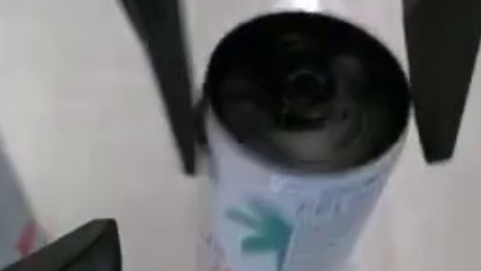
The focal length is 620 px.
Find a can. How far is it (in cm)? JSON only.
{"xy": [303, 91], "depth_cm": 15.4}
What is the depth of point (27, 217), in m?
0.251
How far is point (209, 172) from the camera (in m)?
0.164
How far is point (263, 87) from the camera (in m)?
0.152
